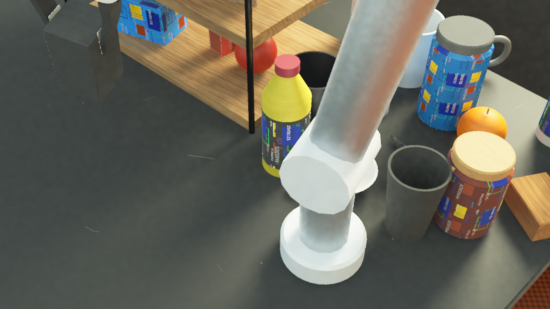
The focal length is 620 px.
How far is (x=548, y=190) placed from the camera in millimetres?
768

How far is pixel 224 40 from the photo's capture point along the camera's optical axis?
3.177ft

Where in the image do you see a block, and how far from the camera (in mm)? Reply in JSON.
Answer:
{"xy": [531, 204], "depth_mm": 752}

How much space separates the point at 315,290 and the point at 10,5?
79.6 centimetres

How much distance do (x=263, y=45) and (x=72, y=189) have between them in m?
0.340

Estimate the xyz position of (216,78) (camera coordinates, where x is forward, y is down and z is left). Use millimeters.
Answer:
(949, -117, 89)

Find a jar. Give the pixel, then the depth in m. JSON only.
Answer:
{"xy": [455, 70], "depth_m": 0.811}

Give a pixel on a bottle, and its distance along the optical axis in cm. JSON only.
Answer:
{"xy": [283, 112], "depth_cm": 74.3}

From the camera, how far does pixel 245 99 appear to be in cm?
91.4

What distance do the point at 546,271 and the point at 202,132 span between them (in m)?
1.017

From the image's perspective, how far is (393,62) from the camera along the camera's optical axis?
1.611 feet

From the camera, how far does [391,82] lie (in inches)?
20.12

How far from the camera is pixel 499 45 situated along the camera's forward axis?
4.427ft

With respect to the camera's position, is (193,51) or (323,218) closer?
(323,218)

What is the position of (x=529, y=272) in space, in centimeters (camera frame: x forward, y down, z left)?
(72.3, 13.8, -29.8)

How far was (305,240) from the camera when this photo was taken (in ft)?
2.292

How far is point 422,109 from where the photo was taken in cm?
88.9

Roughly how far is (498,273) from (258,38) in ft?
1.340

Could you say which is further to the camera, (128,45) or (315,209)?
(128,45)

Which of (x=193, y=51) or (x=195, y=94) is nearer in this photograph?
(x=195, y=94)
